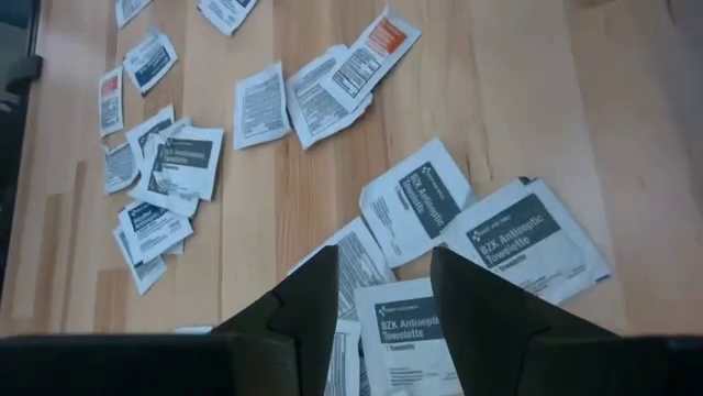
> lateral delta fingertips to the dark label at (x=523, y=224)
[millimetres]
69 mm right
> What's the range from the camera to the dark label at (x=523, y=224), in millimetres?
Approximately 166 mm
